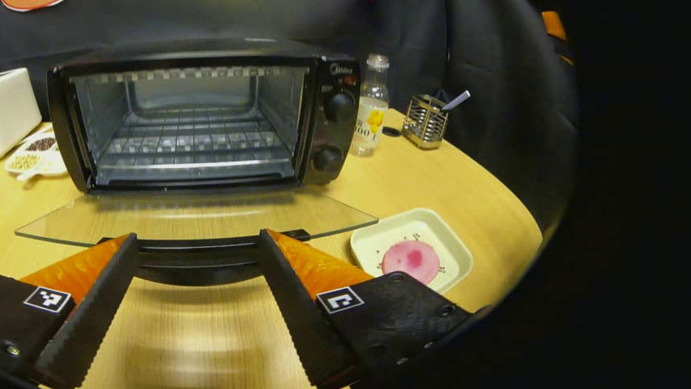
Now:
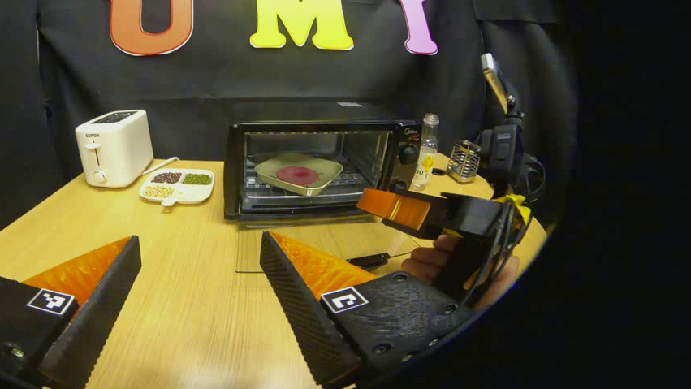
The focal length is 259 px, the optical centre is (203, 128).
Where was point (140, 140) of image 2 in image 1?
[17, 103]
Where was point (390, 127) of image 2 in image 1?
[305, 63]
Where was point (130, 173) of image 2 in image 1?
[1, 142]
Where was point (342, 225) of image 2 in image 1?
[242, 207]
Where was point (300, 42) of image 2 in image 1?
out of view
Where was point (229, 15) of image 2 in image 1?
out of view
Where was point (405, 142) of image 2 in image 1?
[333, 86]
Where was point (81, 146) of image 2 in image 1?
out of view
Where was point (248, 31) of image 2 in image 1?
out of view
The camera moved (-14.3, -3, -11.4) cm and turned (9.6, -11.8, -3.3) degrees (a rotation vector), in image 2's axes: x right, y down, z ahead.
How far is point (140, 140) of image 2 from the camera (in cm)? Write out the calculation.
Match in image 1: (17, 103)
Lens distortion: too large to triangulate
Estimated depth ≈ 65.7 cm
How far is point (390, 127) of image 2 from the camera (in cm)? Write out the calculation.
Match in image 1: (305, 63)
Lens distortion: too large to triangulate
Estimated depth ≈ 34.1 cm
